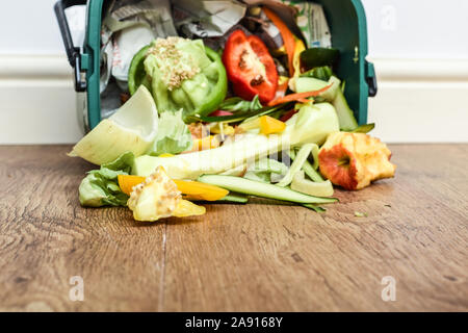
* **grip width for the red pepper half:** 1.8 inches.
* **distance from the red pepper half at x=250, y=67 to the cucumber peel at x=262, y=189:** 7.2 inches.
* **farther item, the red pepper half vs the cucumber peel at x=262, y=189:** The red pepper half.
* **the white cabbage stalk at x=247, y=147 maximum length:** 6.8 inches.
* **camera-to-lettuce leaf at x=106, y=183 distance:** 24.3 inches.
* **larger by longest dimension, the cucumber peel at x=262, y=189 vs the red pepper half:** The cucumber peel.
